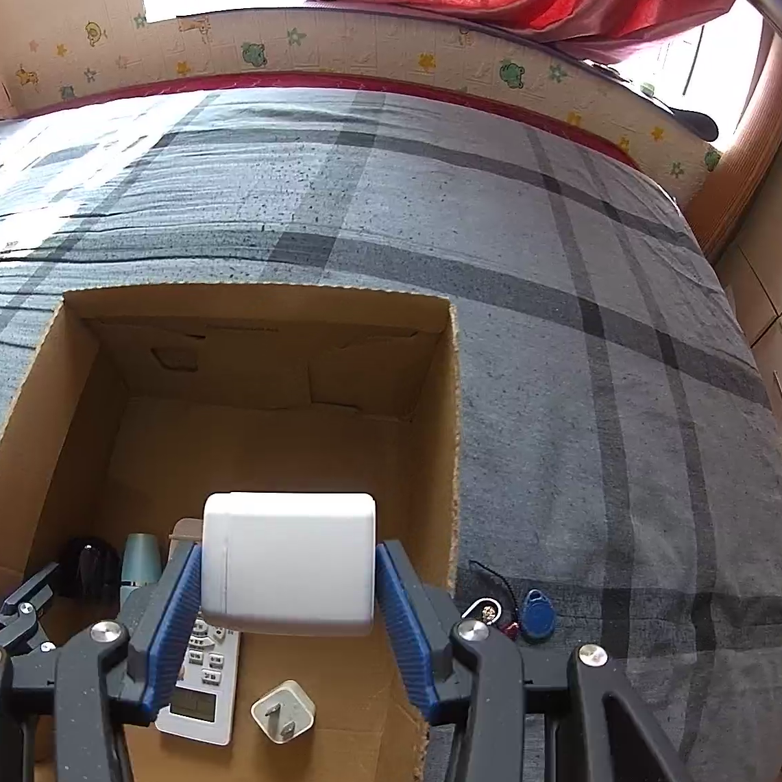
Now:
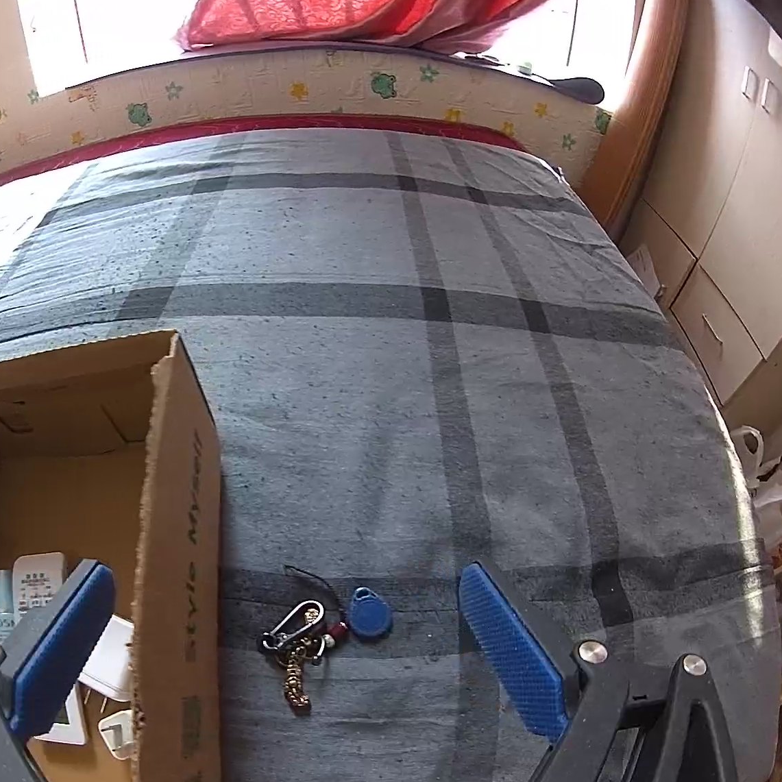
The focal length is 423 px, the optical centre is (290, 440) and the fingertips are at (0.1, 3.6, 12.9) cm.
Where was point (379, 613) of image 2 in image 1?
[547, 616]
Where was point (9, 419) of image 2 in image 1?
[165, 353]
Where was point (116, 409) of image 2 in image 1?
[326, 366]
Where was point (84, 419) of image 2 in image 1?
[271, 368]
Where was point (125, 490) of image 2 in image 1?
[308, 456]
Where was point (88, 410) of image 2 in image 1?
[282, 359]
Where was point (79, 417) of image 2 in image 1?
[271, 366]
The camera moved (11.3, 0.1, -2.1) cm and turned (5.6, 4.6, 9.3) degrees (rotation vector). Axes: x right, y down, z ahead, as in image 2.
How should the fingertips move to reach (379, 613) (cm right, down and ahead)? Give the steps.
Match in image 1: (547, 616)
Lens distortion: too large to triangulate
Depth: about 24.7 cm
Right of the camera: about 5.6 cm
Down from the camera: about 10.9 cm
Offset = (right, down, depth) - fingertips = (5.6, 10.9, 24.7) - (0.1, 3.6, 12.9) = (5.5, 7.3, 11.8) cm
Between the fingers? no
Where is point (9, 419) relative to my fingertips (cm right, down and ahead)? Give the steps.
Match in image 1: (165, 353)
Lens distortion: too large to triangulate
Depth: about 27.5 cm
Right of the camera: about -21.8 cm
Down from the camera: about -1.6 cm
Offset = (right, down, depth) - fingertips = (-21.8, -1.6, 27.5) - (0.1, 3.6, 12.9) = (-21.9, -5.2, 14.6) cm
Between the fingers? no
